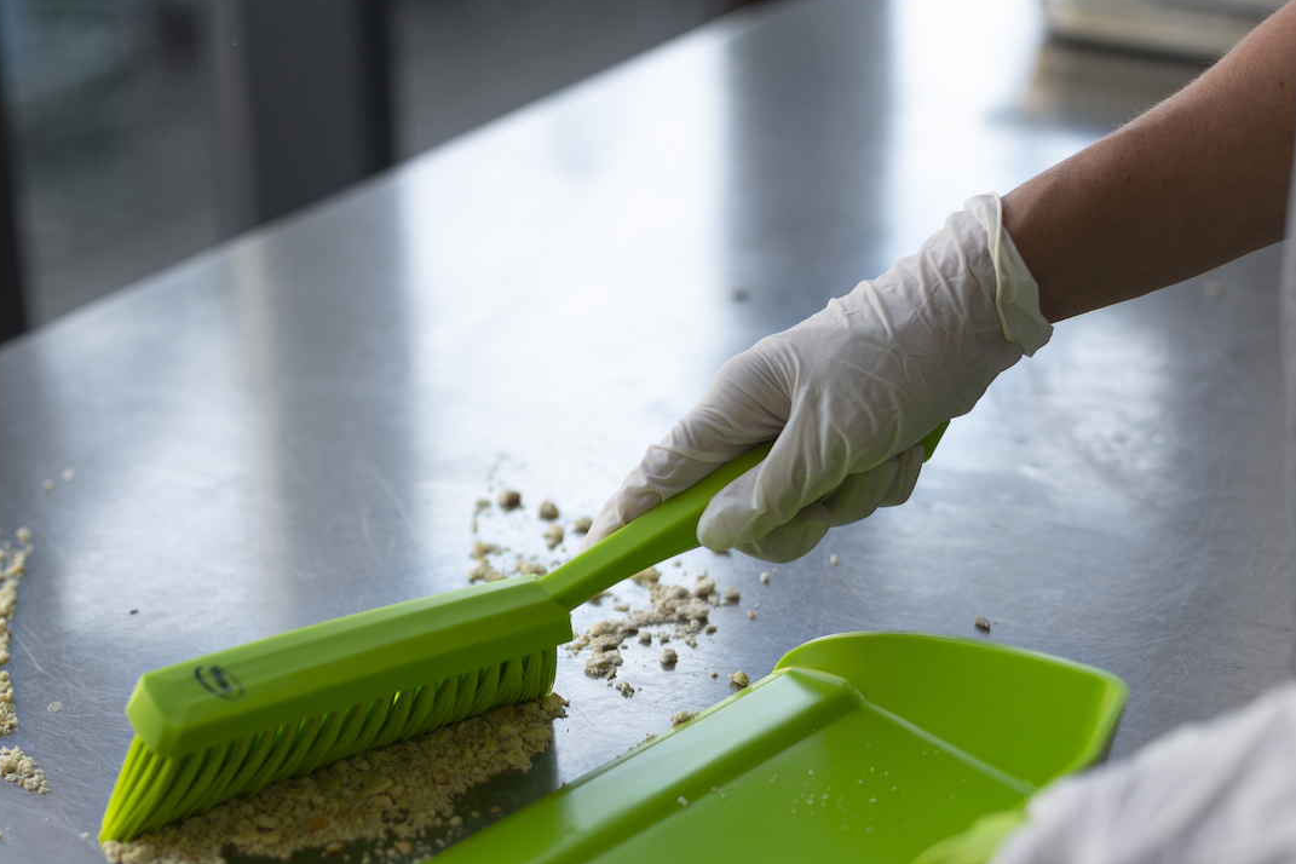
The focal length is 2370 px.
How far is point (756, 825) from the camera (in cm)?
73.3
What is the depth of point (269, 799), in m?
0.77
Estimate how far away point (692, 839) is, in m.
0.73
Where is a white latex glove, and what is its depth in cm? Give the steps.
Position in the image: (847, 393)
Opposite edges: (586, 542), (1021, 263)
Size in pixels = √((1021 - 586)² + (542 - 263)²) = 517 px
Actual size ≈ 18.5 cm
Distance = focal length · actual size / size in pixels = 2370 · 18.5 / 517 = 84.8 cm
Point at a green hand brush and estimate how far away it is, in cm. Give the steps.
Position in the image: (375, 674)
Opposite edges: (107, 805), (942, 427)
Size in pixels = √((942 - 107)² + (805 - 427)²) = 917 px
Actual size ≈ 29.1 cm
Distance = focal length · actual size / size in pixels = 2370 · 29.1 / 917 = 75.2 cm
